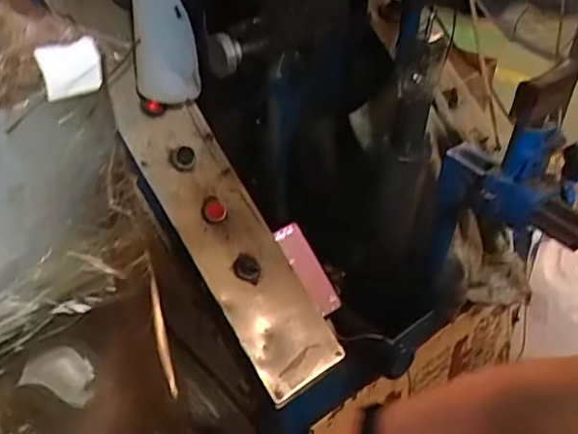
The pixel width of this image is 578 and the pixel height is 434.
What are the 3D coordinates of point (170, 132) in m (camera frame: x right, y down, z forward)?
(-0.165, -0.119, 0.811)

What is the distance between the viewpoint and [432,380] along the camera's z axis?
40.38 inches

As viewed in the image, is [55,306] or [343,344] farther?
[343,344]

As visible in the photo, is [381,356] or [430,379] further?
[430,379]

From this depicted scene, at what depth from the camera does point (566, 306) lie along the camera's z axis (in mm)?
1359

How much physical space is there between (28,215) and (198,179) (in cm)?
51.0

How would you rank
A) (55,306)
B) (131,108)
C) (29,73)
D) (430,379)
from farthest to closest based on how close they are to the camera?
(430,379) > (131,108) > (55,306) > (29,73)

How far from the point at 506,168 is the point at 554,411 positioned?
388mm

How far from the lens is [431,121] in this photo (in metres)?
0.926

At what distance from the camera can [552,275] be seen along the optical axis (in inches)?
53.41

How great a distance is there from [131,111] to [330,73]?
1.200 ft

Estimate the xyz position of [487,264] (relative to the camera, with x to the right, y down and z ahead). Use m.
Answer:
(0.349, 0.084, 1.034)

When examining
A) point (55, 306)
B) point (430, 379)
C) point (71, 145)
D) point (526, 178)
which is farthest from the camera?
point (430, 379)

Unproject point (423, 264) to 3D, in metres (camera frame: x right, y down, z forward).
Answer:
(0.252, 0.090, 1.098)

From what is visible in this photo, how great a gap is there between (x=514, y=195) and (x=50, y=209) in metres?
0.568

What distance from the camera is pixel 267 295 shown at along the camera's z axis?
80.3 cm

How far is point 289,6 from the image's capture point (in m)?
0.756

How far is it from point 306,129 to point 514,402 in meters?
0.616

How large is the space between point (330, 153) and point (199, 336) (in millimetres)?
363

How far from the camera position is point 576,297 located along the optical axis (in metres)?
1.360

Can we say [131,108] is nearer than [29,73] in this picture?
No

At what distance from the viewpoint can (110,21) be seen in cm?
79.2

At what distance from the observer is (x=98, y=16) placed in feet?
2.660
